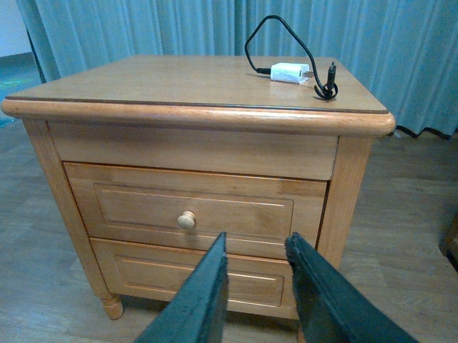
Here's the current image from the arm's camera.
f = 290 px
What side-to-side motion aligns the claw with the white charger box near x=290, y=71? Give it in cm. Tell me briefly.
7.7 cm to the right, approximately.
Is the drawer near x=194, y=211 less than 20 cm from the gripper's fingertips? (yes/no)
no
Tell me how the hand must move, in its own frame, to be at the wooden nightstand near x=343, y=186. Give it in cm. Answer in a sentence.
Move 13.2 cm to the right, 11.7 cm down and 22.1 cm forward.
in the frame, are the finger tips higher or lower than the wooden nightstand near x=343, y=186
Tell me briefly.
The finger tips are lower in the frame.
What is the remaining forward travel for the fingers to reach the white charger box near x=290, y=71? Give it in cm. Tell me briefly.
Approx. 34.7 cm.
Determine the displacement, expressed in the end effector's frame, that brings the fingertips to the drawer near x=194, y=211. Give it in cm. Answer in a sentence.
You'd move 6.0 cm to the left, 18.3 cm down and 25.4 cm forward.
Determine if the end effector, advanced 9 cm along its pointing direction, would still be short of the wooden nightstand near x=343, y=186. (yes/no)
yes
